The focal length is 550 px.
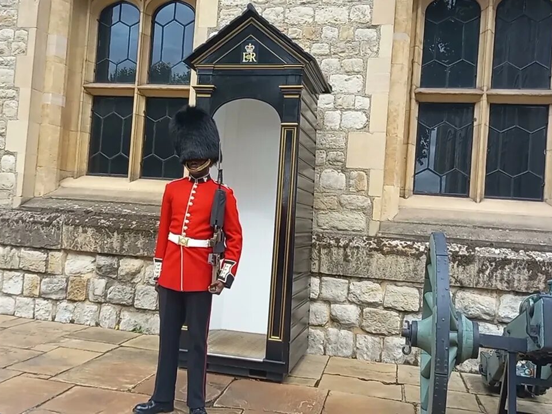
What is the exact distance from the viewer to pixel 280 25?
4.54 metres

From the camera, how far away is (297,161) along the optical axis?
3.58 m

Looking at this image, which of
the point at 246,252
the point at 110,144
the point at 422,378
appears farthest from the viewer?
the point at 110,144

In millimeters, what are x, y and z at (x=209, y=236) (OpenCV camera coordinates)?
(-353, 157, 2910)

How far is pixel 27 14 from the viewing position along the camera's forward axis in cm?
503

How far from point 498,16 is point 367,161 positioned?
1.62 meters

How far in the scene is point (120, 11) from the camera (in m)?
5.31

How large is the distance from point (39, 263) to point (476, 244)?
145 inches

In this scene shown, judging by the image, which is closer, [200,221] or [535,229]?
[200,221]

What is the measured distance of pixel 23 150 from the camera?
497 centimetres

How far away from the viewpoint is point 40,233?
4805 mm

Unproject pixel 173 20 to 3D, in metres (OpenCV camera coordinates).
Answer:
(-0.97, -1.77, 5.18)

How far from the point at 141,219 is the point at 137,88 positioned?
132 cm

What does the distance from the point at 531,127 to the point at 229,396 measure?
3.15 meters

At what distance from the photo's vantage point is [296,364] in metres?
3.92

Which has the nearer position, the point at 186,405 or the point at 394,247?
the point at 186,405

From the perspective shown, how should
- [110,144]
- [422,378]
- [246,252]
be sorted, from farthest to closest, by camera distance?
[110,144] > [246,252] > [422,378]

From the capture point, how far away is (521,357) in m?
2.76

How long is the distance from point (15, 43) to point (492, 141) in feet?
14.2

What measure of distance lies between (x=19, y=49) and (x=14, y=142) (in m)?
0.88

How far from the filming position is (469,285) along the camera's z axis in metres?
4.07

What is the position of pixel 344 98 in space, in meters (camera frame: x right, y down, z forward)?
(0.54, -0.86, 4.40)

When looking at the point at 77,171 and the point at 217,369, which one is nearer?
the point at 217,369
